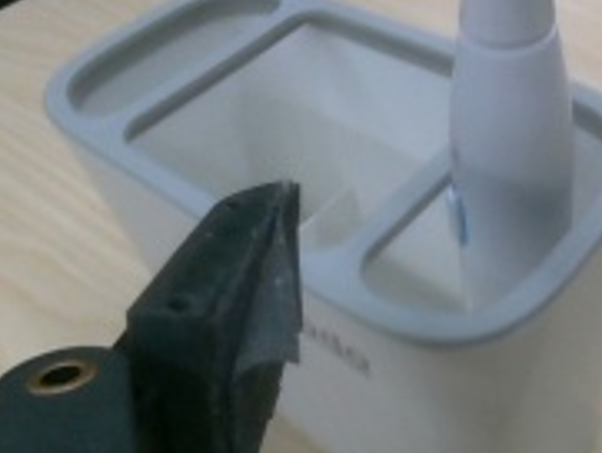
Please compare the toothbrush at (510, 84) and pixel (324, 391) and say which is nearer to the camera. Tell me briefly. The toothbrush at (510, 84) is closest.
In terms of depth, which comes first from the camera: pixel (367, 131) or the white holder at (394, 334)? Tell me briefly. The white holder at (394, 334) is the nearer one.
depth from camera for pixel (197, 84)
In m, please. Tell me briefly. It's roughly 0.19 meters from the lens.
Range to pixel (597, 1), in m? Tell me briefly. Close to 0.37 meters.
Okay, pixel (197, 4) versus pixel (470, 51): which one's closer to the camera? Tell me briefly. I'd say pixel (470, 51).
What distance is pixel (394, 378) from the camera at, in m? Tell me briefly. 0.14 meters.
